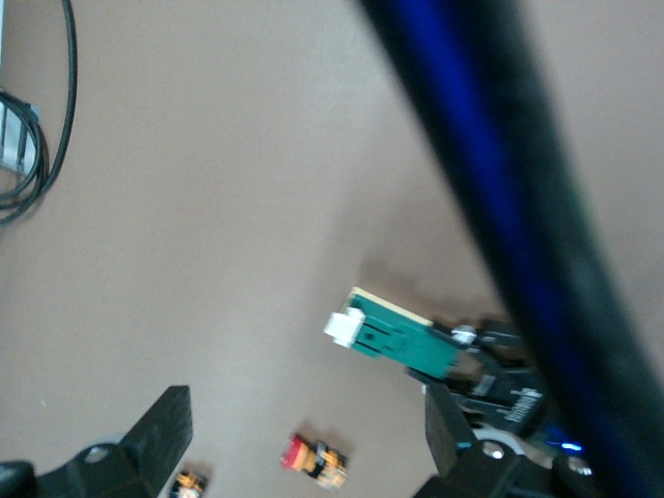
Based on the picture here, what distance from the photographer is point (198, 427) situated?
1.678 feet

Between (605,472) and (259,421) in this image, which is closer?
(605,472)

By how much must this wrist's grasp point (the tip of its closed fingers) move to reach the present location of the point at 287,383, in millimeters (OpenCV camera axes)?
(-44, 95, 305)

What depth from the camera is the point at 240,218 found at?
409 millimetres

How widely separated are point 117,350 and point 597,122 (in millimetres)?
560

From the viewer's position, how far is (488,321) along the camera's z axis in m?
0.399

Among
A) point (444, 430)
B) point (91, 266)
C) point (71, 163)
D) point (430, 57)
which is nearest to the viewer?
point (444, 430)

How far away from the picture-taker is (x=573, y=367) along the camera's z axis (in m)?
0.400

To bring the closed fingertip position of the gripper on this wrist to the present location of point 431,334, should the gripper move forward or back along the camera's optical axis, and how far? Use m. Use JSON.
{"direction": "forward", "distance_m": 0.228}

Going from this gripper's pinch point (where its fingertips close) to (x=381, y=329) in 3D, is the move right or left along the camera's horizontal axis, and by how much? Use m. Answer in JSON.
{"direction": "right", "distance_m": 0.055}

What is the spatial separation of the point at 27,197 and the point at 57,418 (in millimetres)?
310

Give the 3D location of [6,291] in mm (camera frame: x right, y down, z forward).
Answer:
(-397, 49, 481)

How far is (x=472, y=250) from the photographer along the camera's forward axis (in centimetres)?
38.8

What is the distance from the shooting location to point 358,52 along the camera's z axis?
0.345 m

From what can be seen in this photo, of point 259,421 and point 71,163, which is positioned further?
point 259,421

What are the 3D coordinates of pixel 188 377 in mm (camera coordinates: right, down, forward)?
(-178, 154, 486)

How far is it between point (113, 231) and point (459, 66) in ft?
1.254

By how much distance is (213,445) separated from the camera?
1.700ft

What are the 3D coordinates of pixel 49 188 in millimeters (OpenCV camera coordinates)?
(-306, -67, 427)

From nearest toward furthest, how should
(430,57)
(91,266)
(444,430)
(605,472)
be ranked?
(444,430), (430,57), (605,472), (91,266)

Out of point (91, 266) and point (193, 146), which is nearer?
point (193, 146)

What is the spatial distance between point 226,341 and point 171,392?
33.0cm

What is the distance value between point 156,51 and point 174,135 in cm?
7.5

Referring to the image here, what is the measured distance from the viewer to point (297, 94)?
36.3cm

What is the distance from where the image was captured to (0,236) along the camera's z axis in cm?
45.7

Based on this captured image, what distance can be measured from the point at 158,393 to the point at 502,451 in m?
0.496

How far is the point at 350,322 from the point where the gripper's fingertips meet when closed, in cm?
21.5
